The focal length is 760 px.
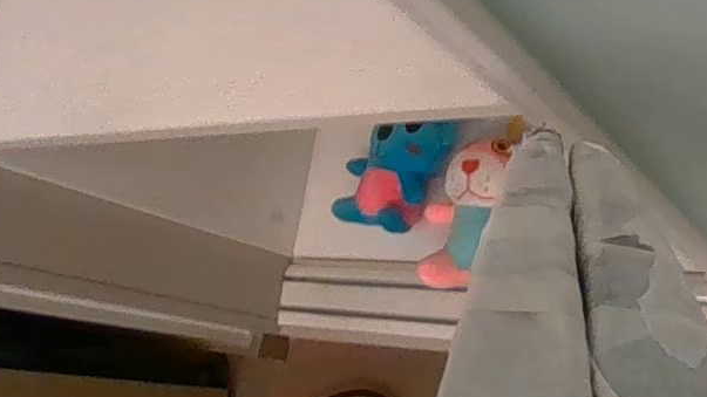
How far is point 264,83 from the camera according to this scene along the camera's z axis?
20.34 inches

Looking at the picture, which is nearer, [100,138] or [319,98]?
[319,98]

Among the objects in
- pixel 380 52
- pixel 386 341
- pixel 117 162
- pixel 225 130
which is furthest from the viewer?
pixel 386 341

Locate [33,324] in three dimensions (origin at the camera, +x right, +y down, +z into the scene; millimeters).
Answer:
(-398, 162, 1049)

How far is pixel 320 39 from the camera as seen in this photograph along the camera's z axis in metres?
0.497

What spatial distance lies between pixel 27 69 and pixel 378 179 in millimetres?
396

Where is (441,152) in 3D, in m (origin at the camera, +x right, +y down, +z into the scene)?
(0.109, -0.055, 0.912)

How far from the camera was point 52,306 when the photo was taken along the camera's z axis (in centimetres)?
89.5

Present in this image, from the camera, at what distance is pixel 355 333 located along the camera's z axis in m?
1.008

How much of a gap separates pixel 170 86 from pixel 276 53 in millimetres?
98

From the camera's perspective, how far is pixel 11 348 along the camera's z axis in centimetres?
101.1

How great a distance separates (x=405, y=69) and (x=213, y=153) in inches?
21.88

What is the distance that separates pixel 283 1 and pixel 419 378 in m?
0.618

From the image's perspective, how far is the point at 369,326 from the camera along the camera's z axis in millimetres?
992

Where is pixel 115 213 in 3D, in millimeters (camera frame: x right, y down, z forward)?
(-254, 17, 893)

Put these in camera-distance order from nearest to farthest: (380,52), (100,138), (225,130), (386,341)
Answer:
(380,52), (225,130), (100,138), (386,341)

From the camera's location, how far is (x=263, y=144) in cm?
103.2

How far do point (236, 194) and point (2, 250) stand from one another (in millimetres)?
280

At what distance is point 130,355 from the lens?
3.712ft

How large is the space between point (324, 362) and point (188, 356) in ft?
0.728

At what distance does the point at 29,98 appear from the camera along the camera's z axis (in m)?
0.686

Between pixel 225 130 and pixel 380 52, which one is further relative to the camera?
pixel 225 130

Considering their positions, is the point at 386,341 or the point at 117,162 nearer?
the point at 117,162
